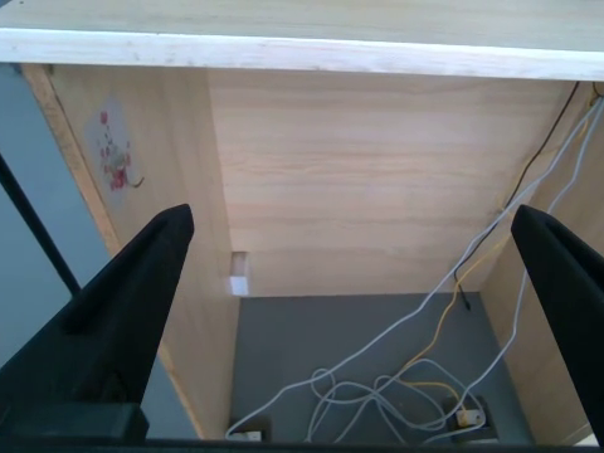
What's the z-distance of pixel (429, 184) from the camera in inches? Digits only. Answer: 36.4
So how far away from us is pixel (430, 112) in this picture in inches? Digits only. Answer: 31.4
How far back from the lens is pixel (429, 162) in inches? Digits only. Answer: 34.7
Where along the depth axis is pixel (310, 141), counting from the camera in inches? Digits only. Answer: 32.7
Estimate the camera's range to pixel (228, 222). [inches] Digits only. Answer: 38.4
